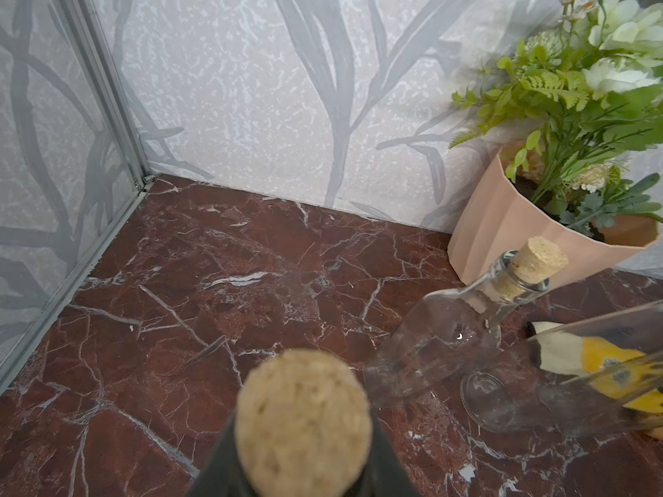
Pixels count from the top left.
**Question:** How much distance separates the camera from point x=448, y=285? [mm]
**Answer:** 507 mm

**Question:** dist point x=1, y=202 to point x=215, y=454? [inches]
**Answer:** 18.0 in

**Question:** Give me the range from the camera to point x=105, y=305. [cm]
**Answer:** 35.8 cm

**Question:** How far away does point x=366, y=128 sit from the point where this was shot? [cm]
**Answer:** 47.0 cm

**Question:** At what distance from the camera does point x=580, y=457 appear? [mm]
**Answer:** 387 mm

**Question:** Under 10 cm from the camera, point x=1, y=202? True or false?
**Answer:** False

